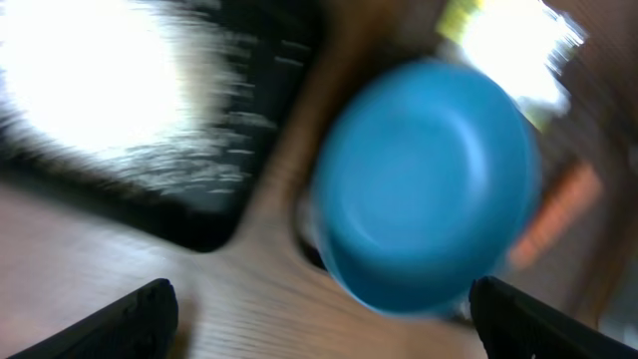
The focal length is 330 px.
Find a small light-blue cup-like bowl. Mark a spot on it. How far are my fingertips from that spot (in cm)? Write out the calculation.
Where the fingertips would meet: at (317, 294), depth ≈ 9.5 cm
Small light-blue cup-like bowl: at (424, 188), depth ≈ 30.5 cm
Forward = object depth - fingertip depth = 30.5 - 9.5 = 21.0 cm
Right of the fingertips ≈ 9.8 cm
Down from the fingertips ≈ -2.5 cm
Distance = √(forward² + right² + down²) = √(21.0² + 9.8² + (-2.5)²) = 23.3 cm
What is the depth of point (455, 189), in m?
0.315
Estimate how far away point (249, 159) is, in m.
0.249
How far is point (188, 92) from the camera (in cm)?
22.6
